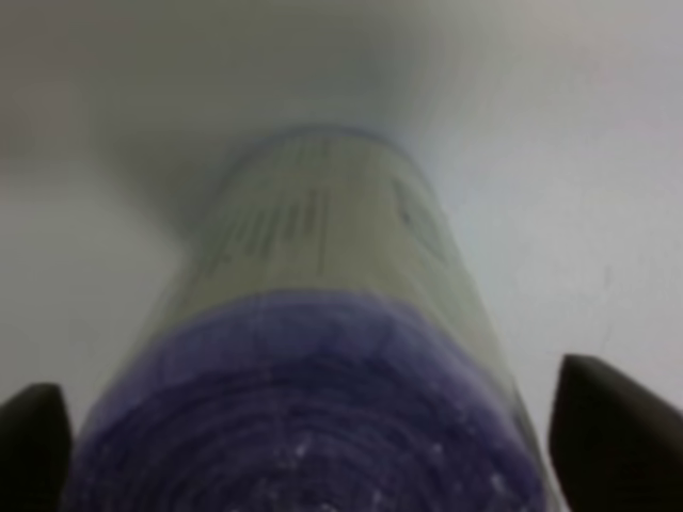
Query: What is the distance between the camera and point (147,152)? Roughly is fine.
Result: 7in
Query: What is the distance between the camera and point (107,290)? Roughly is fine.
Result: 8in
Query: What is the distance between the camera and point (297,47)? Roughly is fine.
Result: 7in
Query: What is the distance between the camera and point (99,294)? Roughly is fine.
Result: 8in
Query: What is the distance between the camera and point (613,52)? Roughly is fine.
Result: 7in
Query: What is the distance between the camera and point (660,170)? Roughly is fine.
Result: 7in
